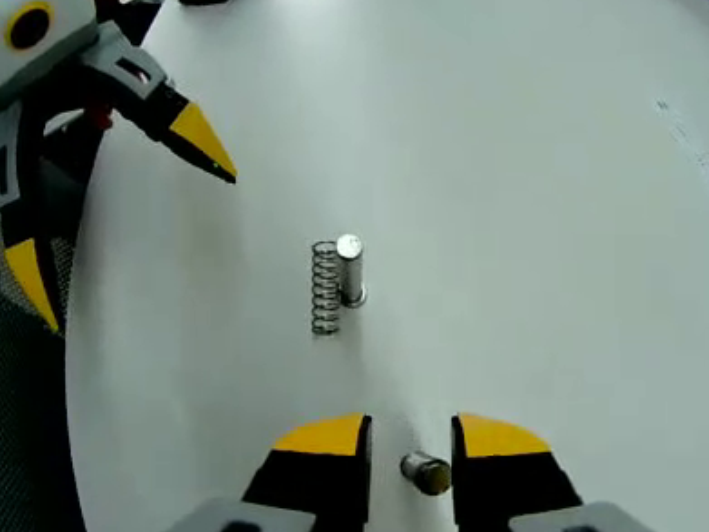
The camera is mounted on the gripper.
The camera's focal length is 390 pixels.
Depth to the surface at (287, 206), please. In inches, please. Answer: 9.6 inches
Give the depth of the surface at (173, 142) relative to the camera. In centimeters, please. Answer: 18.3 centimeters
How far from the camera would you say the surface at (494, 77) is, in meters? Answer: 0.306 meters
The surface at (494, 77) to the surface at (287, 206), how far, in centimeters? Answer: 22.6 centimeters
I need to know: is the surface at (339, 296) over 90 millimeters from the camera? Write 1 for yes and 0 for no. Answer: 1
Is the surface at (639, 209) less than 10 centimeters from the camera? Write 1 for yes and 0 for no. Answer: 0
